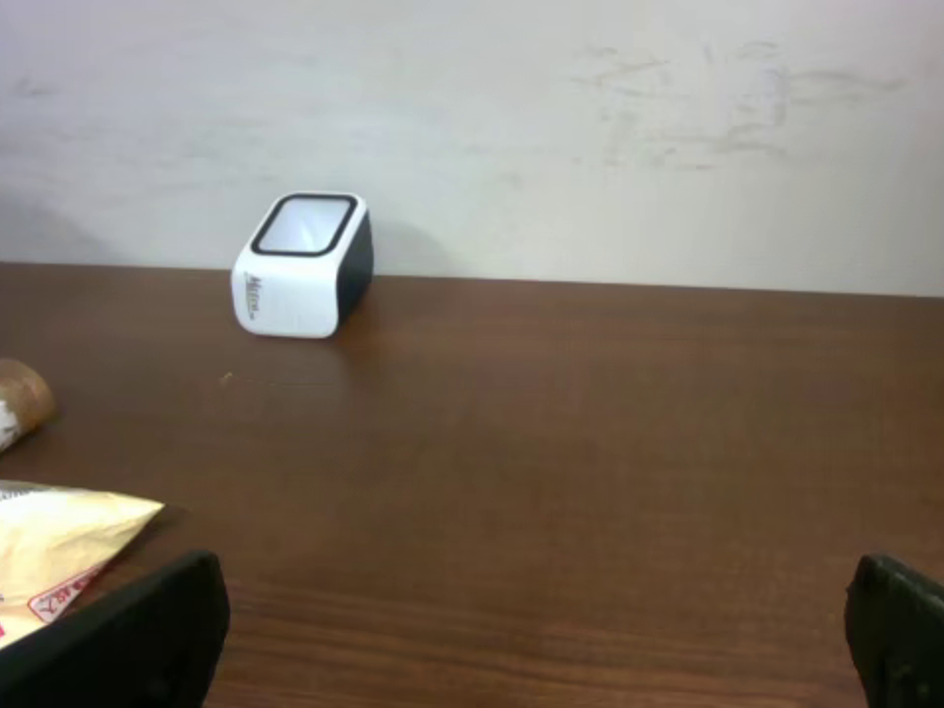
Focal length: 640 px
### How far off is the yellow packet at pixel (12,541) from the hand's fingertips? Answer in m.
about 0.274 m

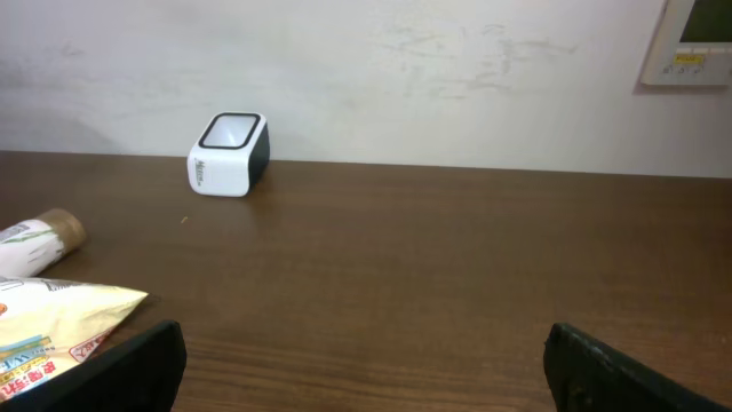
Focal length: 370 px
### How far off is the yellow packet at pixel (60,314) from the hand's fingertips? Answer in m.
about 0.274 m

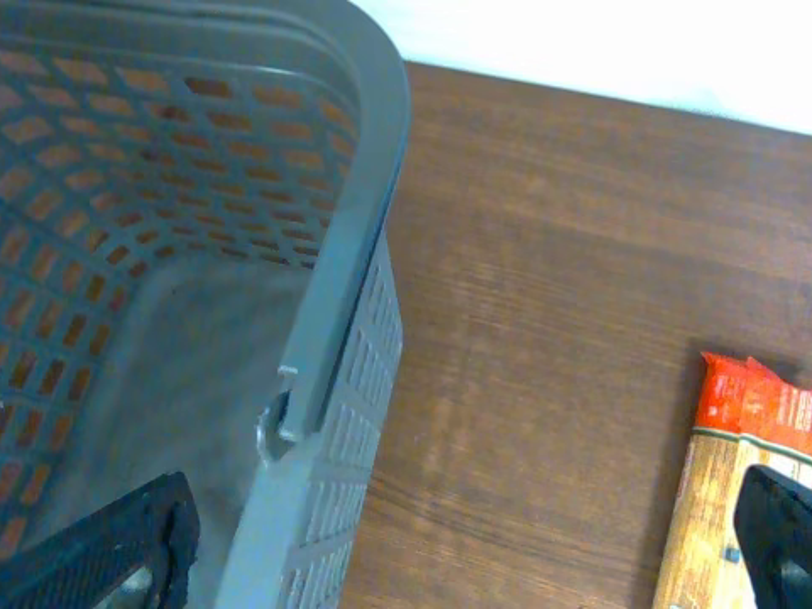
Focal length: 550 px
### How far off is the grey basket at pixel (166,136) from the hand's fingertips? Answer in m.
about 0.307 m

